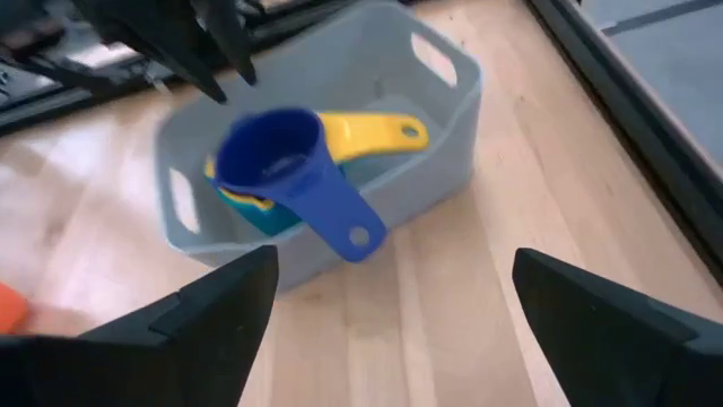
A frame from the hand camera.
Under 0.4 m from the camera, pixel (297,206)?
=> yes
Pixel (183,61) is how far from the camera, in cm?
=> About 21.5 cm from the camera.
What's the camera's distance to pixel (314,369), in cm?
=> 21.3 cm from the camera.
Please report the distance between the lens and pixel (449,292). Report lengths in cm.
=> Somewhere near 21.5 cm.
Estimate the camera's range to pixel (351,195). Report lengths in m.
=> 0.202 m.
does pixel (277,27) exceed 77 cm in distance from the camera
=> no
